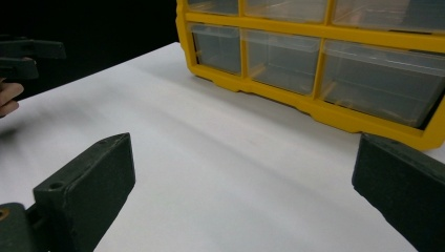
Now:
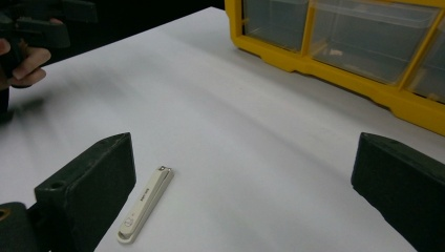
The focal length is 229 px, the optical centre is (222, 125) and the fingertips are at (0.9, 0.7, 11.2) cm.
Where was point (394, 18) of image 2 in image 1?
[296, 45]
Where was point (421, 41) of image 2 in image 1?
[318, 61]
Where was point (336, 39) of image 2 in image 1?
[272, 63]
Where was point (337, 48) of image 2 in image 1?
[273, 70]
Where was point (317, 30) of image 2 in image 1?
[253, 57]
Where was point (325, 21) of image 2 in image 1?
[261, 50]
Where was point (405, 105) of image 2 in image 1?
[320, 110]
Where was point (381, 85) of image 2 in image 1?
[301, 96]
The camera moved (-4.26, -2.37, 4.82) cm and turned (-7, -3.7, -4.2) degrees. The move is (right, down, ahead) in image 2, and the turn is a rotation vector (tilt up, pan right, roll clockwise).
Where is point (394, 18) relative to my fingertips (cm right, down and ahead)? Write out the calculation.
In image 1: (296, 45)
Lens distortion: small
Without the rotation = (296, 45) rotated by (7, 3.7, 4.2) degrees = (324, 16)
Disparity in x = 324 - 394 = -70 px
Pixels from centre = 324 - 222 = 102 px
Depth = (focal length · move right - pixels from centre · move ahead) / disparity = (229 · (-4.26) - 102 · 4.82) / (-70) = (-975.54 - 491.64) / (-70) = -1467.18 / (-70) = 21.0 cm
Right of the camera ≈ 16.0 cm
Down from the camera ≈ -10.0 cm
Offset = (right, down, depth) - fingertips = (16.0, -10.0, 21.0) - (0.9, 0.7, 11.2) = (15.1, -10.7, 9.8) cm
Is that point where the fingertips would close? no
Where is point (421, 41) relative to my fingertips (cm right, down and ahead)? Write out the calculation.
In image 1: (318, 61)
Lens distortion: small
Without the rotation = (318, 61) rotated by (7, 3.7, 4.2) degrees = (346, 36)
Disparity in x = 346 - 421 = -75 px
Pixels from centre = 346 - 222 = 124 px
Depth = (focal length · move right - pixels from centre · move ahead) / disparity = (229 · (-4.26) - 124 · 4.82) / (-75) = (-975.54 - 597.68) / (-75) = -1573.22 / (-75) = 21.0 cm
Right of the camera ≈ 18.5 cm
Down from the camera ≈ -7.8 cm
Offset = (right, down, depth) - fingertips = (18.5, -7.8, 21.0) - (0.9, 0.7, 11.2) = (17.6, -8.5, 9.8) cm
Is that point where the fingertips would close? no
